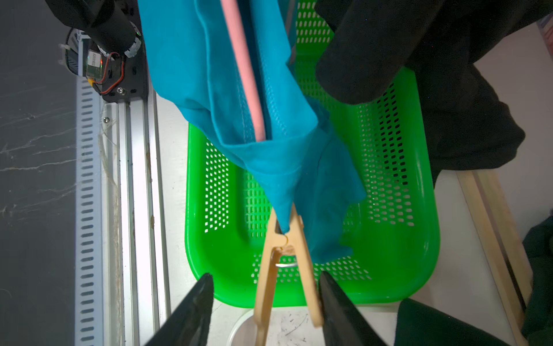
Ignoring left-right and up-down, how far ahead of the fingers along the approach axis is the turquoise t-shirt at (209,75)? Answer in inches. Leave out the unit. 1.5
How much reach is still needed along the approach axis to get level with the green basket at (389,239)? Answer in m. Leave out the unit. 0.122
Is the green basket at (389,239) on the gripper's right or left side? right
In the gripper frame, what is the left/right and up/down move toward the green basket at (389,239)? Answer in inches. 6.0 right, 3.6 down
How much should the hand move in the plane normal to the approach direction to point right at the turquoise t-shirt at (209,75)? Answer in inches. 1.1 left, 3.4 up
